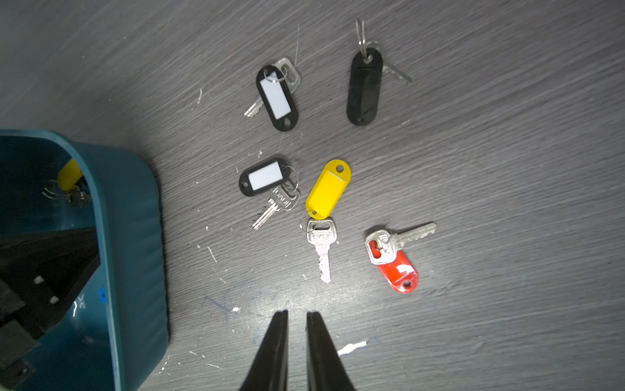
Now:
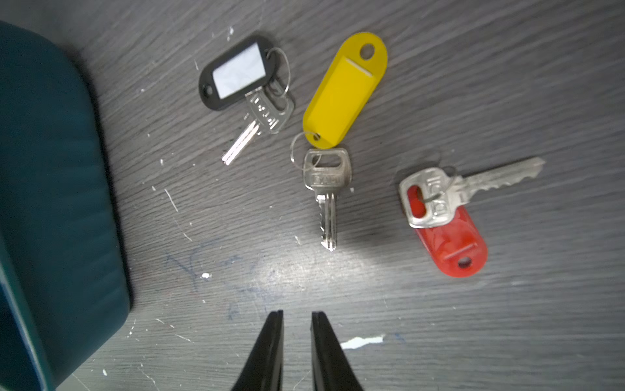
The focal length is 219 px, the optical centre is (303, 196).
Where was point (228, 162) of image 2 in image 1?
[256, 228]
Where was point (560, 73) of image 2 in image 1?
[434, 182]
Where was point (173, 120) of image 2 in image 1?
[218, 201]
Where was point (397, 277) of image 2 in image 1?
[370, 297]
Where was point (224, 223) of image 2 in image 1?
[252, 269]
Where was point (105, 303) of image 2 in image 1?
[156, 338]
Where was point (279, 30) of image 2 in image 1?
[289, 154]
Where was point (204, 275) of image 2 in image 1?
[234, 309]
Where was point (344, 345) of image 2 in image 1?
[340, 351]
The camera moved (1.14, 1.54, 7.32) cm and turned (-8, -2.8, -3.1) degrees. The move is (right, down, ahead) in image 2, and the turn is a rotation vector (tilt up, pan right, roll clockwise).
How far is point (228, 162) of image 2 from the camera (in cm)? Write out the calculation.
Same point in image 1: (256, 228)
Lens distortion: small
Without the rotation = (256, 228) rotated by (8, 2.8, 3.1) degrees = (267, 195)
Shift in x = 267 - 228 = 39 px
Pixels from centre = 267 - 303 = -36 px
Depth = (focal length * move right - pixels from centre * move ahead) / shift = (219 * 1.14 - (-36) * 7.32) / 39 = (249.66 - (-263.52)) / 39 = 513.18 / 39 = 13.2 cm
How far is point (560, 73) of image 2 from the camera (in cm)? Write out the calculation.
Same point in image 1: (434, 182)
Lens distortion: small, but non-square pixels can throw off triangulation
Depth by eye: about 7.9 cm
